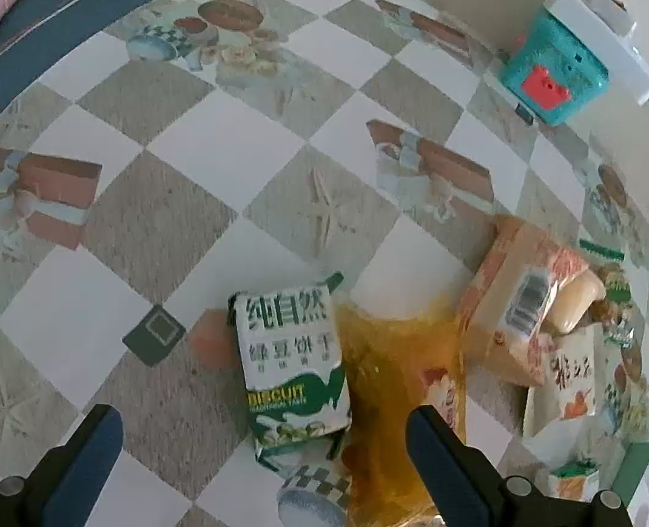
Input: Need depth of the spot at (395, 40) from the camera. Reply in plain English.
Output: It's about 26.7 cm away.
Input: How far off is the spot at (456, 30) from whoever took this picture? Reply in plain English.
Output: Approximately 30.4 cm.
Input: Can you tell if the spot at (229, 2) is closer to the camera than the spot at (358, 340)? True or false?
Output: false
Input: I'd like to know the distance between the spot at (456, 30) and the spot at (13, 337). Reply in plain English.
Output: My estimate is 42.9 cm.
